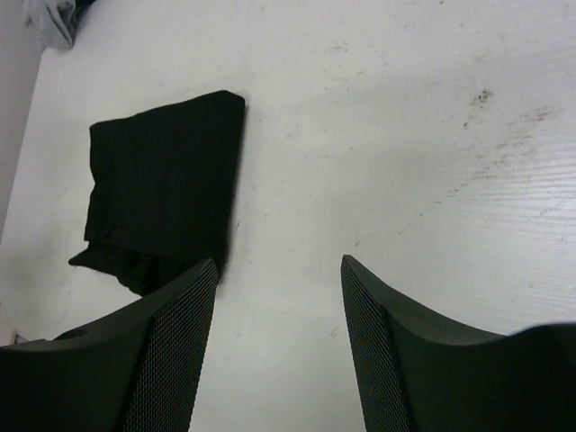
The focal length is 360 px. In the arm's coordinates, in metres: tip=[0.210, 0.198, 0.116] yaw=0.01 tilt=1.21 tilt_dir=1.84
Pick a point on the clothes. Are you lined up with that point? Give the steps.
Clothes: at (166, 172)
Spot straight below the gripper: (371, 279)
Gap right in the image ≈ -0.188 m
Gap up in the image ≈ 0.112 m
Image right, in the arm's axes = (cos(yaw), sin(yaw)) = (cos(0.01), sin(0.01)) = (1.000, 0.010)
Image up, in the arm's axes = (-sin(yaw), cos(yaw)) = (-0.010, 1.000)
Move = gap right × image right + gap up × image up = -0.188 × (1.000, 0.010) + 0.112 × (-0.010, 1.000) = (-0.189, 0.110) m
Goal = tip + move = (0.210, 0.198) + (-0.189, 0.110) = (0.021, 0.308) m
Distance to move = √((-0.189)² + 0.110²) = 0.219 m
Lined up (within 0.02 m)? 0.219 ≥ 0.02, so no
